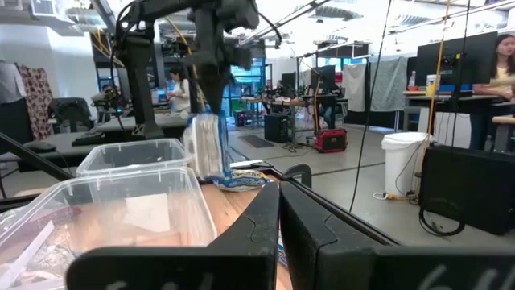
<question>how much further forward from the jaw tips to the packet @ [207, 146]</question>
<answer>35.5 centimetres</answer>
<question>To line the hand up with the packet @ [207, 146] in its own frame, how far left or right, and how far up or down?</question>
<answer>left 10.0 centimetres, down 11.2 centimetres</answer>
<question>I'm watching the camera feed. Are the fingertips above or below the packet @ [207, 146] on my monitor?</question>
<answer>below</answer>
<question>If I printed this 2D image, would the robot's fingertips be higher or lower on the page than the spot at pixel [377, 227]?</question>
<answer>higher</answer>
